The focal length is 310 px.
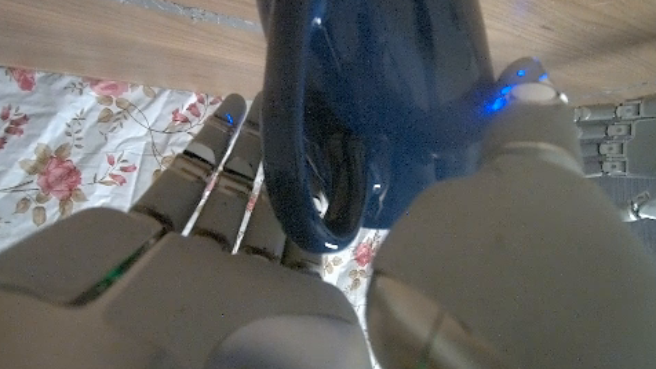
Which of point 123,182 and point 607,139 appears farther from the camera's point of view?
point 123,182

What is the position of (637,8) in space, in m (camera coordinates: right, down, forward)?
(0.286, -0.152, 0.322)

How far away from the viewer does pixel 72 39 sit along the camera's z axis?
0.316 meters

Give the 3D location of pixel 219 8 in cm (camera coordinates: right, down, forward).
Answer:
(-10.1, -15.1, 27.6)

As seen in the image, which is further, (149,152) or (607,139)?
(149,152)

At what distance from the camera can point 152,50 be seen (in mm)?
348

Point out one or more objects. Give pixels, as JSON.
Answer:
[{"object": "mug", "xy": [381, 48]}]

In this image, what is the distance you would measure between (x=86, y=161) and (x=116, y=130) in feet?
0.202

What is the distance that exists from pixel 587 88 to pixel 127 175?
758mm

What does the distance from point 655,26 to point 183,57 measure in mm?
516

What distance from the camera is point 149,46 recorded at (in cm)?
33.7

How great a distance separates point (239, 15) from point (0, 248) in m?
0.438

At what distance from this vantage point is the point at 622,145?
0.391 metres

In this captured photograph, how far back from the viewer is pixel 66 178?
0.417 m

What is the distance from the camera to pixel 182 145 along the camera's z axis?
0.496 meters

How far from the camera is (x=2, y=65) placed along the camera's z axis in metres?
0.369

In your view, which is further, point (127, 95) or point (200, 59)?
point (127, 95)

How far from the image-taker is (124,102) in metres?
0.457
